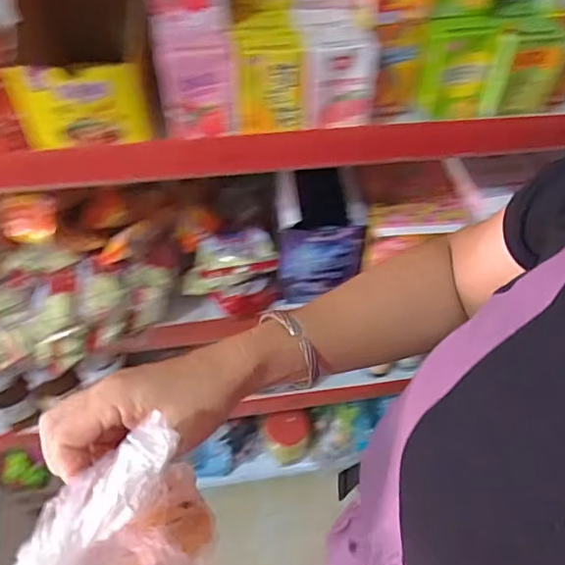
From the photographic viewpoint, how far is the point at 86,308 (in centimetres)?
69.3

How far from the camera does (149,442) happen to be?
0.290 meters

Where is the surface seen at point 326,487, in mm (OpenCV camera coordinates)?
(105, 488, 1308)

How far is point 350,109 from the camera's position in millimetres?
554

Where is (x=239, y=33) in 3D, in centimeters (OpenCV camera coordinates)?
(-4.0, -23.6, 51.3)

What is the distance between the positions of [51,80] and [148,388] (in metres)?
0.310

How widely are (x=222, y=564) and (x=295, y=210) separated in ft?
2.787

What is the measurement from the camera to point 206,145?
552 mm

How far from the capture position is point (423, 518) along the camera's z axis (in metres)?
0.264

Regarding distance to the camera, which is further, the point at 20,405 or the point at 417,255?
the point at 20,405

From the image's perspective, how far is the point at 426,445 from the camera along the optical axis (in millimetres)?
274

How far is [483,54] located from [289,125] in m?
0.208

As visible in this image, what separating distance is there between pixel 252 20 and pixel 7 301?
17.78 inches

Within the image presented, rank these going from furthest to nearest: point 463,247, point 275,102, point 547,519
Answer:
point 275,102
point 463,247
point 547,519

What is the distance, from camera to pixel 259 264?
2.484 ft

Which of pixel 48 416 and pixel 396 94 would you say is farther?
pixel 396 94

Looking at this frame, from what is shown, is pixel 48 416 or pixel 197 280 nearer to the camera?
pixel 48 416

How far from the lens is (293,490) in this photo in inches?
51.30

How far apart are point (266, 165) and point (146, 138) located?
0.402ft

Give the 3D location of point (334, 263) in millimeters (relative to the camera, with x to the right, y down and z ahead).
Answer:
(74, -27, 759)

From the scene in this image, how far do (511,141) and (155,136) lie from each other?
0.381m

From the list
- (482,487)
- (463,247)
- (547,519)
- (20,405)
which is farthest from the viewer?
(20,405)

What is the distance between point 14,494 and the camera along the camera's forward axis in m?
1.111
